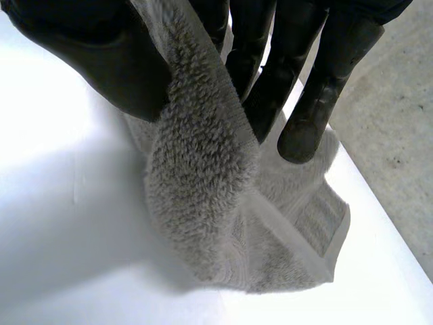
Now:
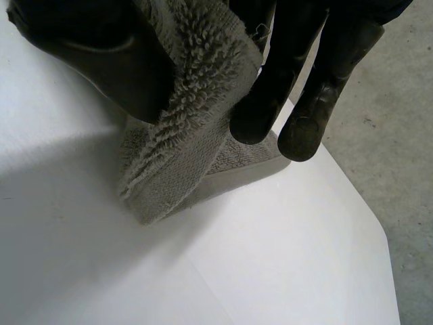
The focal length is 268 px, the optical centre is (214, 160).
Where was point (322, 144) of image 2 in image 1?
[415, 259]
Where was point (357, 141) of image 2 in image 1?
out of view
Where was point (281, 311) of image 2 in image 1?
out of view
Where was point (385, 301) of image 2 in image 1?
out of view
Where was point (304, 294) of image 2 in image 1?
out of view
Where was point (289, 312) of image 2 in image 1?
out of view
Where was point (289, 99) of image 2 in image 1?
[378, 202]
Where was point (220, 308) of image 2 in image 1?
out of view
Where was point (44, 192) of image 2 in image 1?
out of view
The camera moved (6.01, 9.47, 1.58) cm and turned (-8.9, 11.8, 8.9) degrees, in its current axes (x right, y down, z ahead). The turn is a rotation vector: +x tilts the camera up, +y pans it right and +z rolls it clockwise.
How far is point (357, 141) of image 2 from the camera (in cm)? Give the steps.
Match in image 1: out of view, so can't triangulate
Depth by eye: about 60.6 cm
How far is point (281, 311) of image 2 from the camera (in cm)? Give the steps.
Match in image 1: out of view, so can't triangulate
Depth by eye: about 21.3 cm
